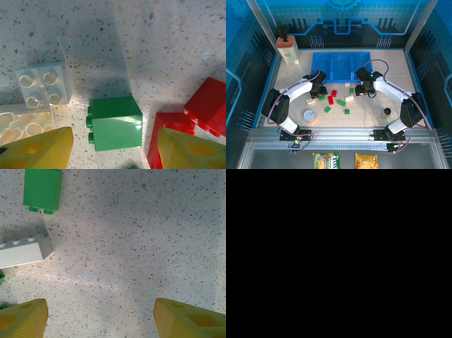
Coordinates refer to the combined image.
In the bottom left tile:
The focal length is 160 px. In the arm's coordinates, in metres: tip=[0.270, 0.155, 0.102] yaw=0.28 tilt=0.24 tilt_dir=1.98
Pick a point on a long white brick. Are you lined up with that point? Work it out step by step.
Long white brick: at (15, 256)
Where the gripper would land: (102, 260)
Offset right in the picture ≈ -0.083 m
Offset up in the picture ≈ 0.015 m
Picture right, in the arm's axes = (cos(yaw), sin(yaw)) = (cos(0.28), sin(0.28)) = (0.961, 0.276)
Picture up, in the arm's axes = (-sin(yaw), cos(yaw)) = (-0.276, 0.961)
Move = offset right × picture right + offset up × picture up = -0.083 × (0.961, 0.276) + 0.015 × (-0.276, 0.961) = (-0.084, -0.008) m
Target = tip + move = (0.270, 0.155) + (-0.084, -0.008) = (0.186, 0.147) m
Distance to move = √((-0.084)² + (-0.008)²) = 0.084 m
Lined up (within 0.02 m)? 0.084 ≥ 0.02, so no
